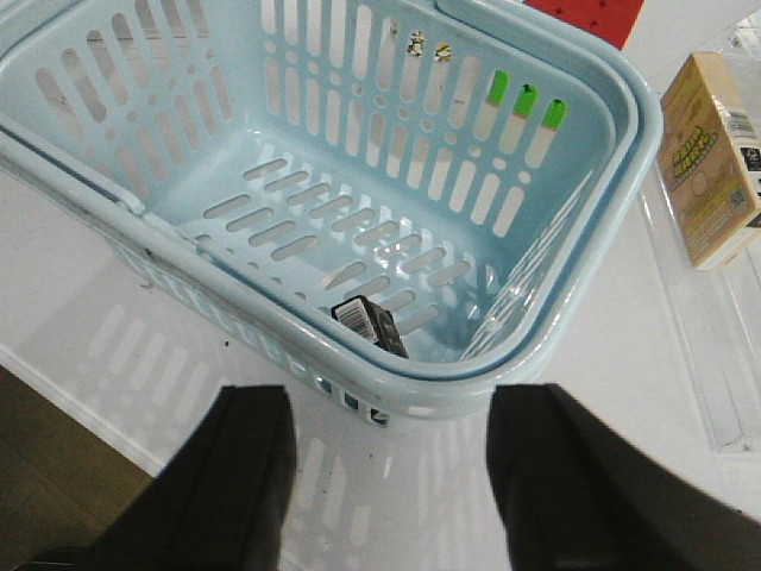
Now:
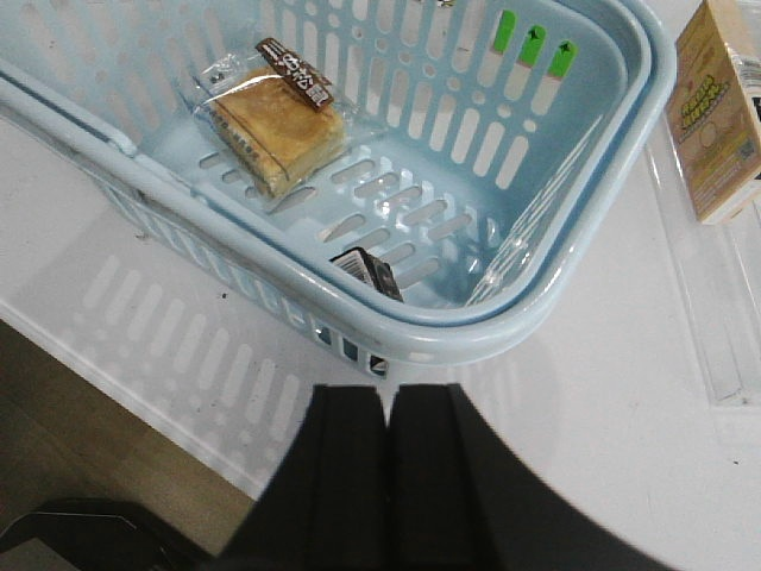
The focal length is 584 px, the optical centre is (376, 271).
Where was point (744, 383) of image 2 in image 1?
[745, 430]
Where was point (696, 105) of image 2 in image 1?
[686, 154]
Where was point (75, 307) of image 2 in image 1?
[79, 356]
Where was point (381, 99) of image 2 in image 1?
[380, 151]
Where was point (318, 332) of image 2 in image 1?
[319, 380]
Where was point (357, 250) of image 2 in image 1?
[358, 298]
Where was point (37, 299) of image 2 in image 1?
[42, 348]
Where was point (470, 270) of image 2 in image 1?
[469, 316]
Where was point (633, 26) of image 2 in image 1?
[619, 85]
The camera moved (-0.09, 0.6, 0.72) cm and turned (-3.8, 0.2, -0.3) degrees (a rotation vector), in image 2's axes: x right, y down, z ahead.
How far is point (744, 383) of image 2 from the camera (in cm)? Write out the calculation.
Same point in image 1: (745, 430)
Lens distortion: small
Corrected for the turn = (745, 430) rotated by (3.8, -0.2, 0.3) degrees = (736, 391)
Shift in x = 736 − 744 = -8 px, too small to triangulate
Depth by eye ≈ 41.0 cm
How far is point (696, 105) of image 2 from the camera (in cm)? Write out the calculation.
Same point in image 1: (686, 154)
Lens distortion: small
Corrected for the turn = (686, 154) rotated by (3.8, -0.2, 0.3) degrees = (689, 115)
Shift in y = 115 − 105 = 10 px
Pixels from centre = 115 − 271 = -156 px
Depth = (focal length × move down − pixels from centre × move ahead) / shift = (584 × 0.6 − (-156) × 0.72) / 10 = (350.4 − (-112.32)) / 10 = 462.72 / 10 = 46.3 cm
